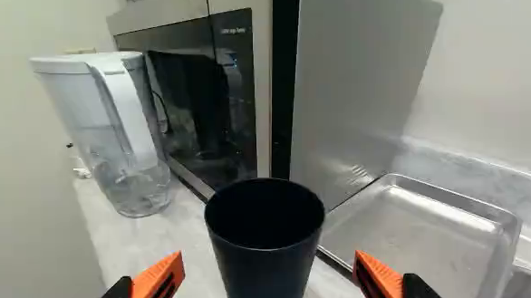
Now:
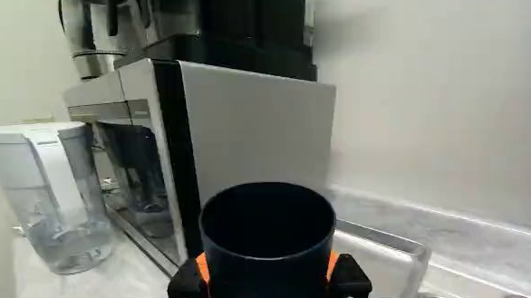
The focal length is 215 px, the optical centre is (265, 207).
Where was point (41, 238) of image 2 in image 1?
[107, 181]
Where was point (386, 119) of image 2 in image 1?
[498, 55]
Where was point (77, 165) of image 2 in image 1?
[140, 102]
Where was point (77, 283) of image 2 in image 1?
[145, 227]
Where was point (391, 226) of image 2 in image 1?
[472, 190]
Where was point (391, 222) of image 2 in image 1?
[475, 185]
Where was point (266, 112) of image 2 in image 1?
[372, 35]
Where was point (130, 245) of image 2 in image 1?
[188, 193]
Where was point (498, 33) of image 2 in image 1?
out of view
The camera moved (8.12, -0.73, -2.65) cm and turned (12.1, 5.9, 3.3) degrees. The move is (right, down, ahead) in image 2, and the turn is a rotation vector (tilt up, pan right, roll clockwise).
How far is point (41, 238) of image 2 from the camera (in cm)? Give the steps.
Match in image 1: (107, 181)
Lens distortion: too large to triangulate
Depth ~ 35.4 cm
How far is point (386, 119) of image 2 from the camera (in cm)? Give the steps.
Match in image 1: (498, 55)
Lens distortion: too large to triangulate
Depth ~ 44.6 cm
